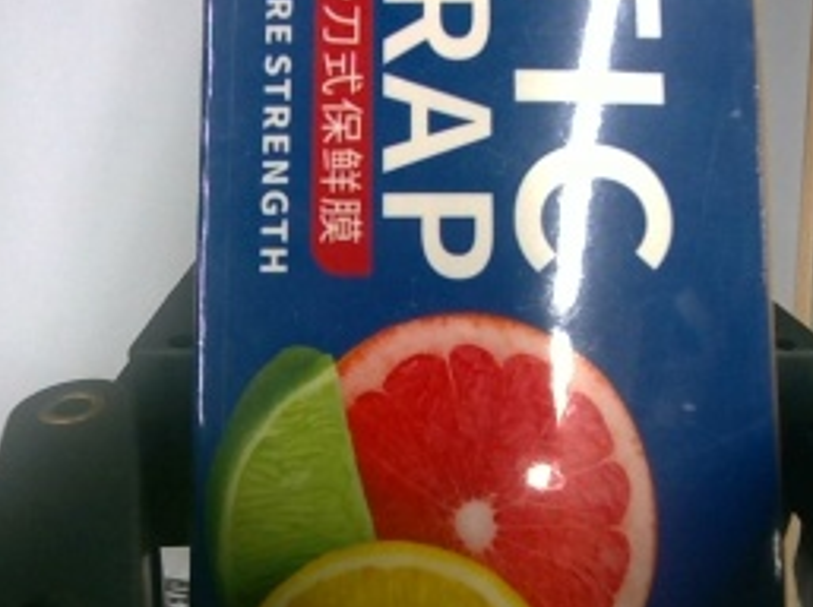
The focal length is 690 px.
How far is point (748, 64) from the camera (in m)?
0.069
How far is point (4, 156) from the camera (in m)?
0.300
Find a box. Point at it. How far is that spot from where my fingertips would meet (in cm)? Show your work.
Where the fingertips would meet: at (435, 274), depth ≈ 10.8 cm
Box: at (485, 453), depth ≈ 6.4 cm
Ahead = object depth − fingertip depth = 6.4 − 10.8 = -4.4 cm
Right of the fingertips ≈ 0.3 cm
Down from the fingertips ≈ 1.9 cm
Total distance = √(ahead² + right² + down²) = √((-4.4)² + 0.3² + 1.9²) = 4.8 cm
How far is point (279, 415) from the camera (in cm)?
6.4
